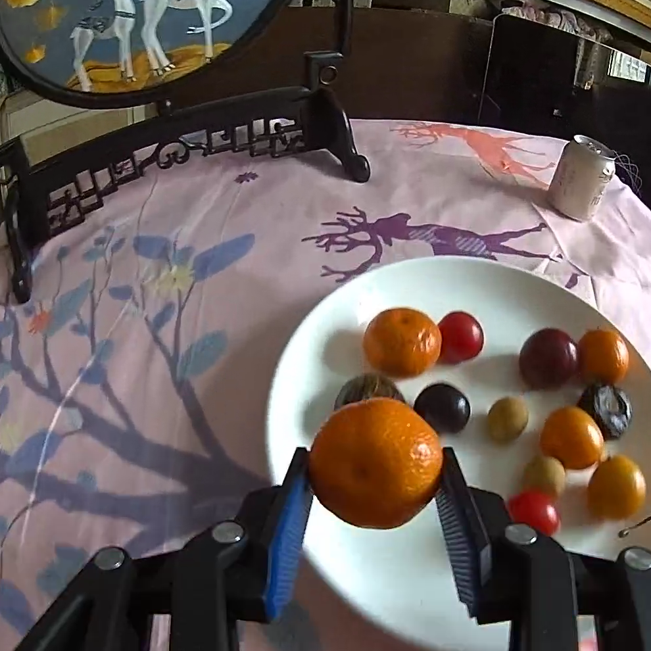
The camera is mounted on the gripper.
Does the citrus fruit seen at (373, 454) measure less than 2 centimeters in width? Yes or no?
Answer:
No.
Relative to the camera, is the white oval plate seen at (396, 576) closer or farther than the citrus fruit seen at (373, 454)?
Answer:
Farther.
With the citrus fruit seen at (373, 454) as the fixed target, is the white oval plate seen at (396, 576) moved down or up in the image?
Answer:
Up.
